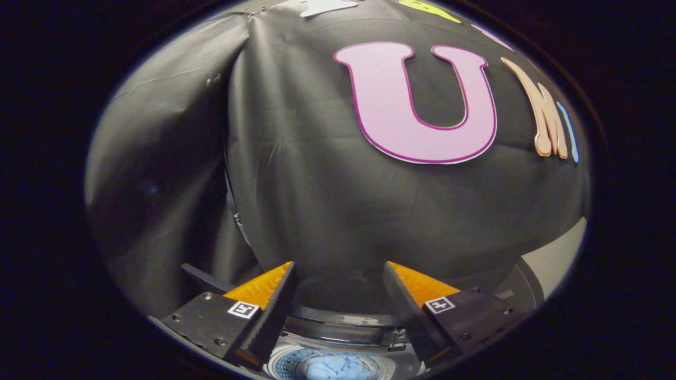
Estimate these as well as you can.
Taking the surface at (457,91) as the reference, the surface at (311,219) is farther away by 0.126 metres.
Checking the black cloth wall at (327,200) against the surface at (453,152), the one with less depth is the surface at (453,152).
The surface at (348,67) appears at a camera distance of 0.182 metres.
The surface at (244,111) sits 0.226 metres from the camera.
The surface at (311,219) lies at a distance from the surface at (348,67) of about 0.285 metres.
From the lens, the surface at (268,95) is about 0.220 metres away.
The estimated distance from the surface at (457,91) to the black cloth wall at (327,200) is 0.280 metres.
